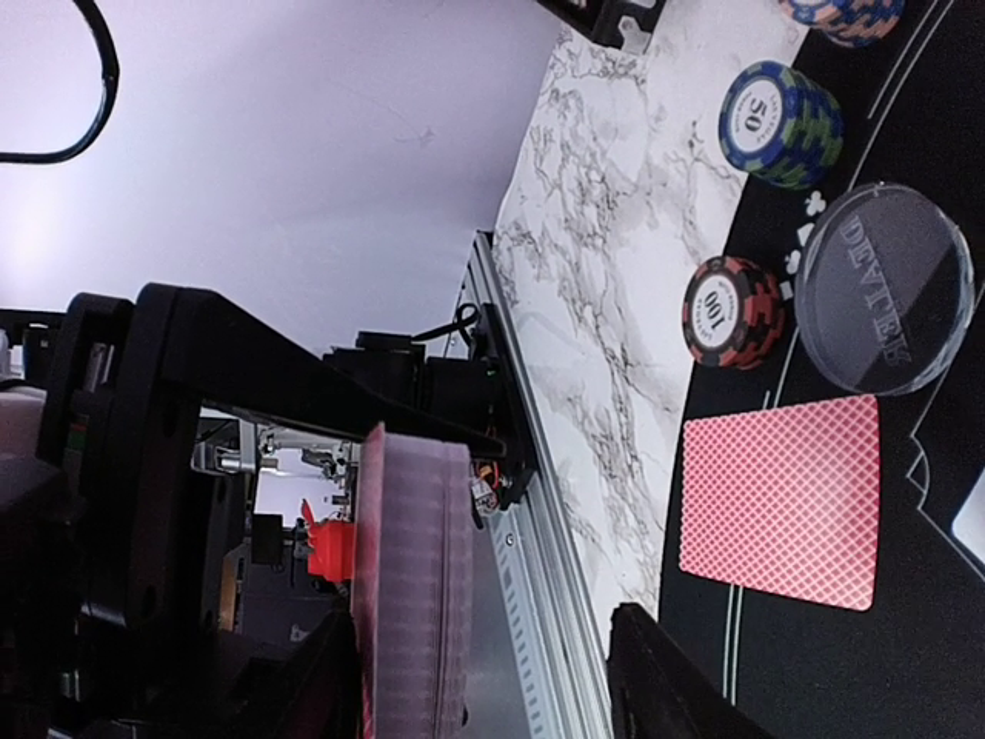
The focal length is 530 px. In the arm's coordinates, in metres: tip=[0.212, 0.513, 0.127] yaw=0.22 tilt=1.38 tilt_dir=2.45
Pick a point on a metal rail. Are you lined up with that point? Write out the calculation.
Metal rail: at (531, 618)
Where the gripper would land if it went straight down: (485, 634)
Offset right in the picture ≈ -0.261 m, ignoring height (the point only appears right of the landing spot because of the viewpoint)
Offset up in the picture ≈ -0.009 m, ignoring height (the point only appears above the landing spot because of the viewpoint)
Picture right, in the arm's axes = (cos(yaw), sin(yaw)) = (cos(0.22), sin(0.22)) = (0.976, 0.218)
Picture up, in the arm's axes = (-sin(yaw), cos(yaw)) = (-0.218, 0.976)
Move = offset right × picture right + offset up × picture up = -0.261 × (0.976, 0.218) + (-0.009) × (-0.218, 0.976) = (-0.253, -0.066) m
Target = tip + move = (0.212, 0.513) + (-0.253, -0.066) = (-0.041, 0.447) m
Length of the move = √((-0.253)² + (-0.066)²) = 0.261 m
Lined up (within 0.02 m)? 0.261 ≥ 0.02, so no
